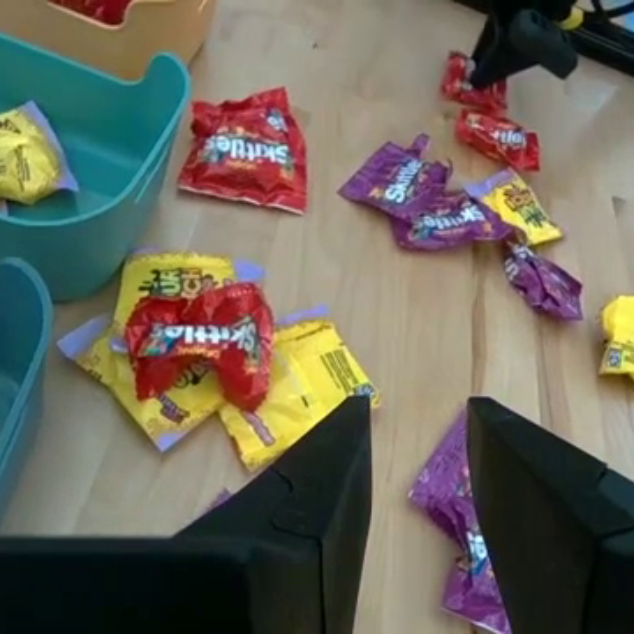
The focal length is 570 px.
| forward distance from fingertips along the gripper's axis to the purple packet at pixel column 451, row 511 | 14.3 centimeters |
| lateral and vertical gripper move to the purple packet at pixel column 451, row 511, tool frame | 2.8 centimeters right; 13.4 centimeters down |
